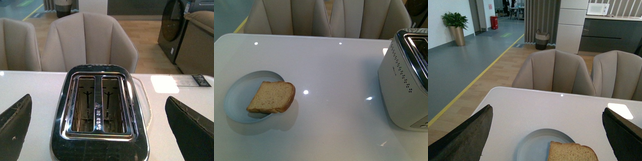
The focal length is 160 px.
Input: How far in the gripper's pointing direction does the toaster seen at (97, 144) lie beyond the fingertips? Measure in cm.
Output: roughly 6.8 centimetres
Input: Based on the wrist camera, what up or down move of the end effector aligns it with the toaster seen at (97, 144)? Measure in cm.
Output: down by 14.6 centimetres
